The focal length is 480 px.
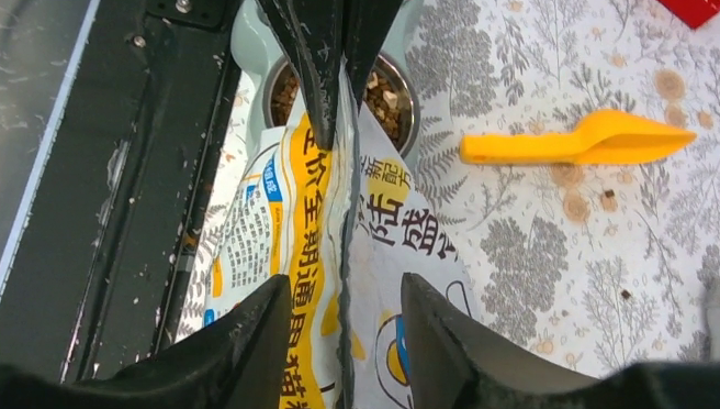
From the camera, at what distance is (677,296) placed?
1.557 ft

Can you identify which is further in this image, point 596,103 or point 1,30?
point 596,103

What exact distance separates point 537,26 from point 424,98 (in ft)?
0.551

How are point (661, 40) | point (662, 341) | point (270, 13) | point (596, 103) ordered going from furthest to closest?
1. point (661, 40)
2. point (596, 103)
3. point (662, 341)
4. point (270, 13)

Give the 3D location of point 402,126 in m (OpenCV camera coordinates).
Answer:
(0.037, -0.068, 0.426)

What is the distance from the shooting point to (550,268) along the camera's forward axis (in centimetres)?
45.5

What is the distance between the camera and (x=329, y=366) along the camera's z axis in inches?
6.37

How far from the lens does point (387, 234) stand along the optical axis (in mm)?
232

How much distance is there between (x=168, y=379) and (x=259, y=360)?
0.033 meters

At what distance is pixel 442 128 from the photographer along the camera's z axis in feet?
1.558

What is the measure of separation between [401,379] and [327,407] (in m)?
0.037

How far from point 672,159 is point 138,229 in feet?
1.781

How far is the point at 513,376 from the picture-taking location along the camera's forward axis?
0.071m

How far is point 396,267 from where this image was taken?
0.766 feet

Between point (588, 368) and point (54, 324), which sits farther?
point (588, 368)

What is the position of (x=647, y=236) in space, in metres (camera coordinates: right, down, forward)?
(0.292, 0.033, 0.487)

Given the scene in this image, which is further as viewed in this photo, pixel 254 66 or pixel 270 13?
pixel 254 66

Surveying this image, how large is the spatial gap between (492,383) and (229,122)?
1.330ft

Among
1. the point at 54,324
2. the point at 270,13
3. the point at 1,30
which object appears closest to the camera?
the point at 270,13

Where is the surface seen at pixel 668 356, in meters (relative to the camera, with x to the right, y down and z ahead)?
(0.298, 0.147, 0.454)

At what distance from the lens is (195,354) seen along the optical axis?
0.083m

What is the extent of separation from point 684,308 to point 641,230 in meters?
0.086

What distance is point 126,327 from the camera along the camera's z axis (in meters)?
0.368
